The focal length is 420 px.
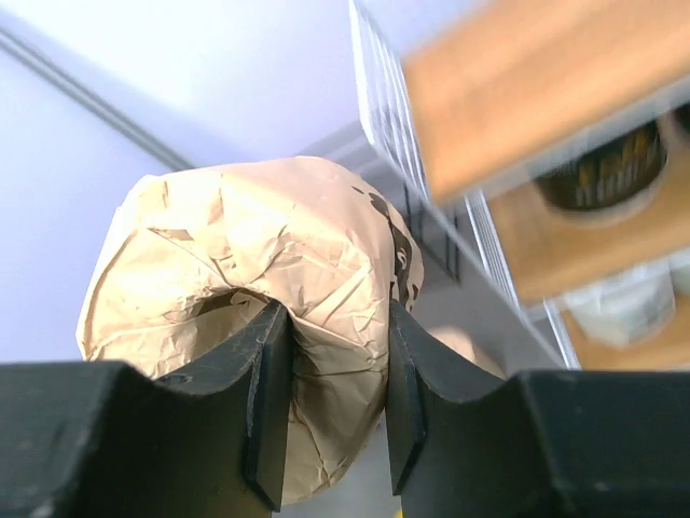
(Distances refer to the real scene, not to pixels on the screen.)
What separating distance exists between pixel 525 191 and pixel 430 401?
391mm

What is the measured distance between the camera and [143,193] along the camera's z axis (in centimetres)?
12.6

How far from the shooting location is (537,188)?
1.248 feet

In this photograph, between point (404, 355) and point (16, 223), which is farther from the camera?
point (16, 223)

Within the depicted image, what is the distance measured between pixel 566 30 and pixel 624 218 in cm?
16.7

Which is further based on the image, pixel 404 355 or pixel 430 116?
pixel 430 116

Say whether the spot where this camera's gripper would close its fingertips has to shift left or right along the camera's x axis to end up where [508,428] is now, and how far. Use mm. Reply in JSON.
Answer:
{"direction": "right", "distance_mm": 19}

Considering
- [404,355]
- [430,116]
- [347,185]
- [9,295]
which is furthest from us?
[9,295]

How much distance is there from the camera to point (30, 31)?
2.302 feet

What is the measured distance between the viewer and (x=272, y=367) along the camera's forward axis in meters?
0.10

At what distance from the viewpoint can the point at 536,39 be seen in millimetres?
260

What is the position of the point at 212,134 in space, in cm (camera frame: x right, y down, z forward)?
(-27.4, -25.4, 86.4)

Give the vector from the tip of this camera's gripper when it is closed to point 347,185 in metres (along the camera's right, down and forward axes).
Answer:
(0.003, -0.044, 0.004)

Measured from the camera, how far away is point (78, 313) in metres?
0.71

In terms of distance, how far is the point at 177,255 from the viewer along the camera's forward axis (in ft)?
0.40

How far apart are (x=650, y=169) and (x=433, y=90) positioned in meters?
0.18

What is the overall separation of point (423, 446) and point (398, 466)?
0.04m

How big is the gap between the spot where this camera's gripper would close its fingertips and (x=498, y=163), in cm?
14.9

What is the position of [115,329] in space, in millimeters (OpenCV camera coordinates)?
(-72, 22, 131)

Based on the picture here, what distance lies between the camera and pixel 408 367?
0.292 feet

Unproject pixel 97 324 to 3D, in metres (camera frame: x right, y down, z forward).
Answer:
(-0.079, 0.021, 0.133)

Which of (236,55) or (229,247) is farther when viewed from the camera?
(236,55)

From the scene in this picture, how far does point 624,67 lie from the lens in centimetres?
21.0

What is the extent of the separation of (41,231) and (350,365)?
0.77 metres

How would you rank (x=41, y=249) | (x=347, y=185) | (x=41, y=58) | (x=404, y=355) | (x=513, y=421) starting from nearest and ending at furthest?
(x=513, y=421)
(x=404, y=355)
(x=347, y=185)
(x=41, y=249)
(x=41, y=58)

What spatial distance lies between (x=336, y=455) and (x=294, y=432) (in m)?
0.01

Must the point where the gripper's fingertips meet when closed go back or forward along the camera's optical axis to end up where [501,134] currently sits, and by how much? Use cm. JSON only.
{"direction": "forward", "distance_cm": 9.0}
